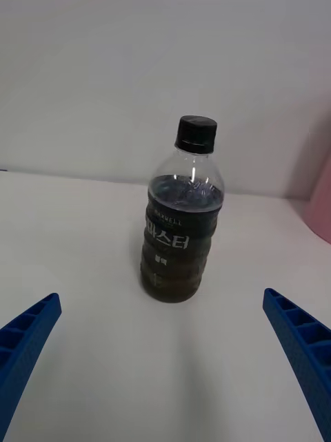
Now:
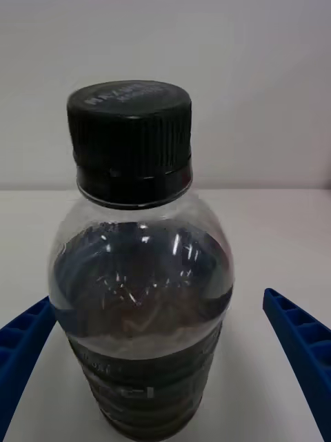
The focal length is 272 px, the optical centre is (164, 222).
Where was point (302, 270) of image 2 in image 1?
[262, 240]
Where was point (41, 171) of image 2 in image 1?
[85, 164]
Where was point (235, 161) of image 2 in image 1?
[223, 172]
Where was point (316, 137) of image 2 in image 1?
[278, 161]
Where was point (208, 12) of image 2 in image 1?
[214, 76]
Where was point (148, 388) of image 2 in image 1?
[187, 238]
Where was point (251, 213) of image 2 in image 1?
[232, 207]
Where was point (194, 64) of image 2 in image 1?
[202, 105]
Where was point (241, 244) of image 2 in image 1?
[224, 223]
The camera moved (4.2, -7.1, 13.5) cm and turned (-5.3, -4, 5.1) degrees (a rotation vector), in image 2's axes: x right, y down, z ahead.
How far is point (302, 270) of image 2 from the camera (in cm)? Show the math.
Same point in image 1: (262, 240)
Lens distortion: small
Corrected for the turn = (262, 240) rotated by (5.3, 4, -5.1) degrees = (284, 205)
Disparity in y = 205 - 270 = -65 px
Pixels from centre = 205 - 222 = -17 px
Depth = (focal length * move down - pixels from centre * move ahead) / disparity = (272 * (-7.1) - (-17) * 13.5) / (-65) = (-1931.2 - (-229.5)) / (-65) = -1701.7 / (-65) = 26.2 cm
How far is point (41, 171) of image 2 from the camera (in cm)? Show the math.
Same point in image 1: (85, 164)
Lens distortion: small
Corrected for the turn = (85, 164) rotated by (5.3, 4, -5.1) degrees = (98, 145)
Disparity in x = 98 - 41 = 57 px
Pixels from centre = 98 - 164 = -66 px
Depth = (focal length * move right - pixels from centre * move ahead) / disparity = (272 * 4.2 - (-66) * 13.5) / 57 = (1142.4 - (-891)) / 57 = 2033.4 / 57 = 35.7 cm
